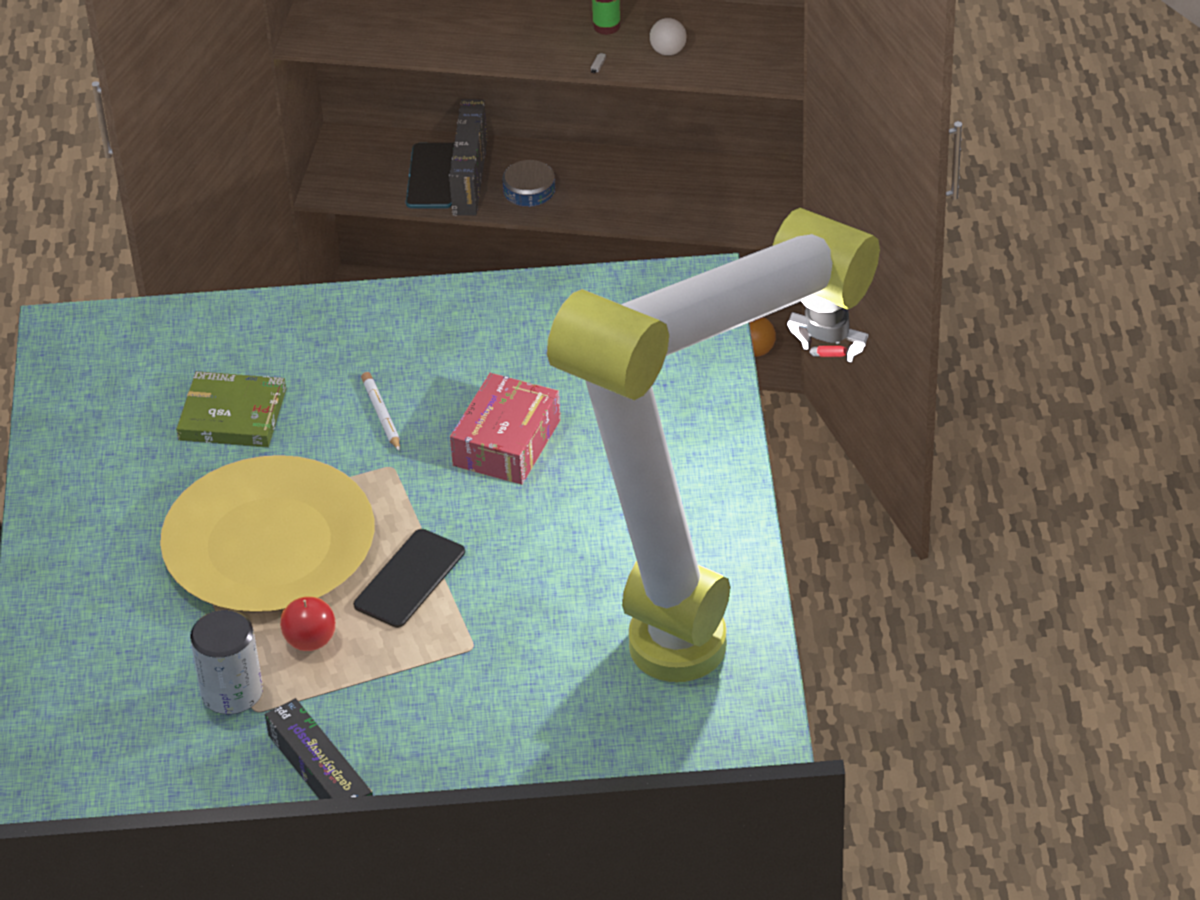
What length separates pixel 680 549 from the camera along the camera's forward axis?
376.4 centimetres

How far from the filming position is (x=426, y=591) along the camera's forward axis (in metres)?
4.025

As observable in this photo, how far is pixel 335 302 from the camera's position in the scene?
4415 millimetres

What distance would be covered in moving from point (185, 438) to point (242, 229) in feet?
3.600

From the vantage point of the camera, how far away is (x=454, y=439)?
13.621 feet

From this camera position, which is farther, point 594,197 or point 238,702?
point 594,197

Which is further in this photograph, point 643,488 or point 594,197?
point 594,197

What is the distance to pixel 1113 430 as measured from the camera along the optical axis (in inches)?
214.09

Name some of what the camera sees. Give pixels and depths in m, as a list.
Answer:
- box [313,753]: 3.812 m
- phone [409,578]: 4.041 m

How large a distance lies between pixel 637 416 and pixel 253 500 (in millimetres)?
788

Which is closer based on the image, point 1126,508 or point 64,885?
point 64,885

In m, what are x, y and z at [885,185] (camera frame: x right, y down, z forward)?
(0.421, -0.390, 4.882)

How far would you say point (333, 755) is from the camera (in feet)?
12.495

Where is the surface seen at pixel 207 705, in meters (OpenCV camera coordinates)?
(-0.464, 0.302, 3.909)

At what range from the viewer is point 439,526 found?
4116mm

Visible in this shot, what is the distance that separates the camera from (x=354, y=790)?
3771 millimetres

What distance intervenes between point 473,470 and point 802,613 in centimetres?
113.1

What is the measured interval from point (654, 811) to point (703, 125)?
2.088 m
